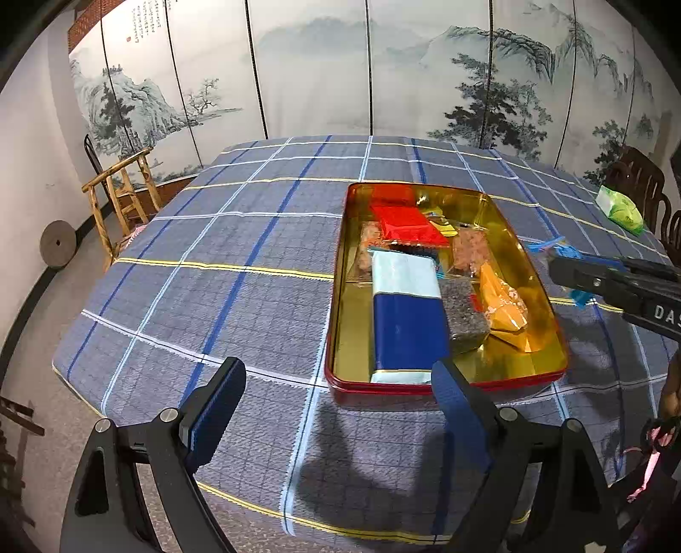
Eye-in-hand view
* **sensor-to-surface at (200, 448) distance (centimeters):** 6
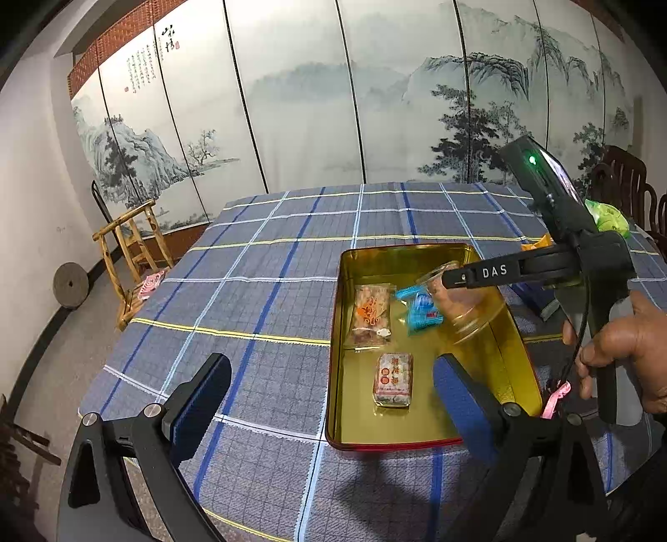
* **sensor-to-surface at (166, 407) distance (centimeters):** 7
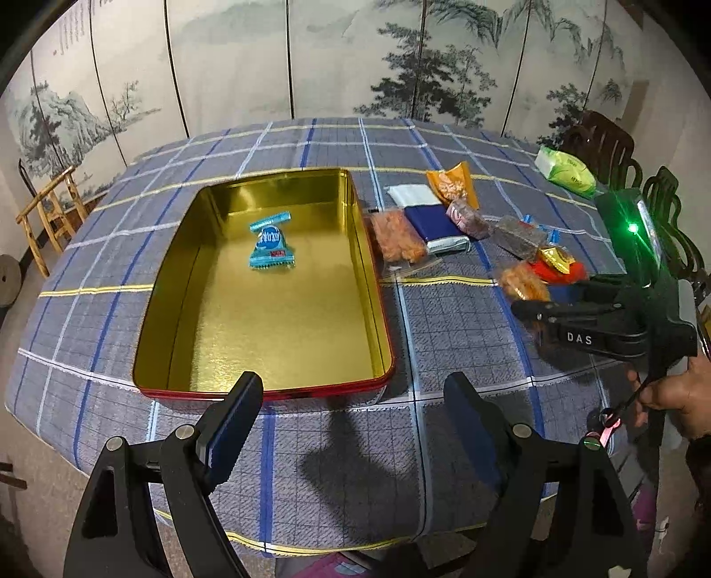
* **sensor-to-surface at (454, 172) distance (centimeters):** 29
